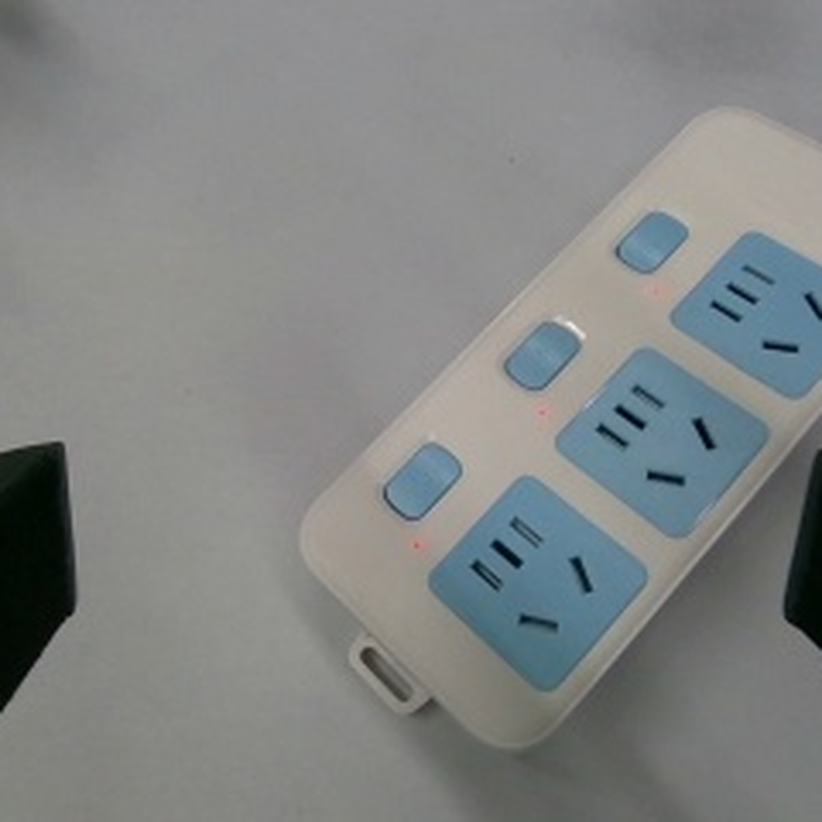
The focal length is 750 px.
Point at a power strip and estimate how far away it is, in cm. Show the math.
Pixel: (522, 518)
Endpoints: (505, 312), (734, 512)
Span in the image = √((734 - 505)² + (512 - 312)²) = 304 px
Real span ≈ 6.9 cm
Distance = focal length × real span / span in the image = 750 × 6.9 / 304 = 17.0 cm
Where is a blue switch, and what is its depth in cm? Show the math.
Pixel: (429, 470)
Endpoints: (395, 508), (451, 452)
Span in the image = √((451 - 395)² + (508 - 452)²) = 79 px
Real span ≈ 1.8 cm
Distance = focal length × real span / span in the image = 750 × 1.8 / 79 = 17.1 cm
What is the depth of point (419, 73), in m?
0.264
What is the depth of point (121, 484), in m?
0.219
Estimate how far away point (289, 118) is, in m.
0.267
